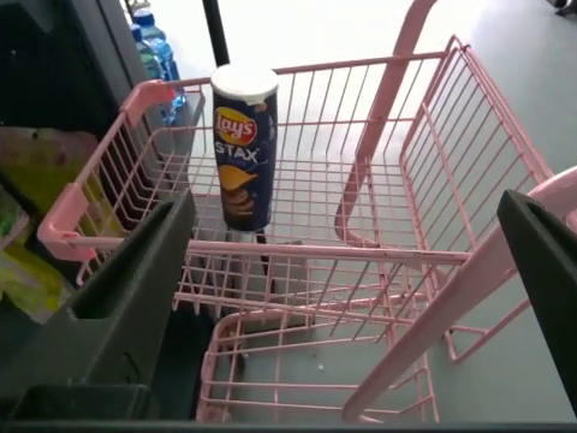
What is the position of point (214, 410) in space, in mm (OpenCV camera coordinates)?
(-136, 361, 745)

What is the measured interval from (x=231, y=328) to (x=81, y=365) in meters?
0.83

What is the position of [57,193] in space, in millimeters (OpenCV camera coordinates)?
(-274, -28, 488)

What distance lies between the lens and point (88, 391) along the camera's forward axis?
0.07m

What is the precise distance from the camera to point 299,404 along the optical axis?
0.80 meters

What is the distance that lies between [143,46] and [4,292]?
437 mm

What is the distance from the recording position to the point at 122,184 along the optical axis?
478 mm

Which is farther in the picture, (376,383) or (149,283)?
(376,383)

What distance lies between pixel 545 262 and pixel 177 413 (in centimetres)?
74.0

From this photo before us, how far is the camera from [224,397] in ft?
2.58

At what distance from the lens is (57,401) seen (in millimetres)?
66

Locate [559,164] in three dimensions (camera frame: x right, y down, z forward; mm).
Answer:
(976, -189, 1354)

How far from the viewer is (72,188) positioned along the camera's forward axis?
0.36m

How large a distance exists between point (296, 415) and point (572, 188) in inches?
29.16

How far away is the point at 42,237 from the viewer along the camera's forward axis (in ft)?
1.06

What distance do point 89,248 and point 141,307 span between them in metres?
0.27

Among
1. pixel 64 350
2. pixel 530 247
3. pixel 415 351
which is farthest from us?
pixel 415 351

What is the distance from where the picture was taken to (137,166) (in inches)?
19.62

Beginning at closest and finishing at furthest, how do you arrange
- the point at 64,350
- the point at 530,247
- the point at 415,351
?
the point at 64,350 < the point at 530,247 < the point at 415,351

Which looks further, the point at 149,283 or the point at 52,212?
the point at 52,212

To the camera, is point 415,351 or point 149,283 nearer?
point 149,283

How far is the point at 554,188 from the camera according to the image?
0.631 ft
